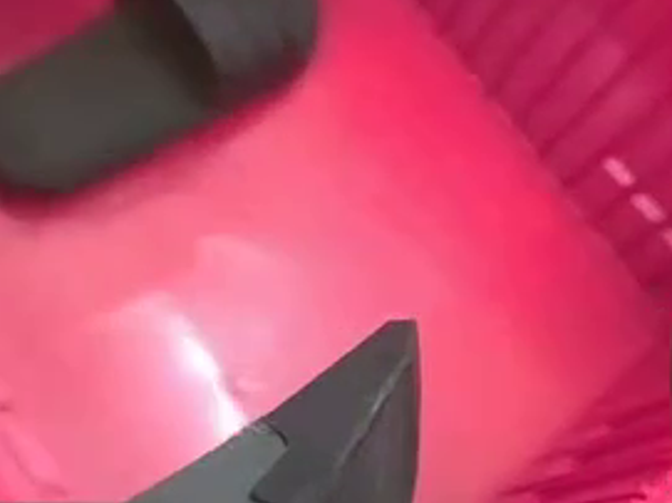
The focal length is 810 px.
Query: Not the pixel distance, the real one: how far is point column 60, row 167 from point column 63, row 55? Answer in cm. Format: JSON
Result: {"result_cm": 7.1}
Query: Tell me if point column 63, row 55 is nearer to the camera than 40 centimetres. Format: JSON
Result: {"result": false}
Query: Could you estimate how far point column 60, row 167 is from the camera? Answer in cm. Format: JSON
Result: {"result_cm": 48.7}
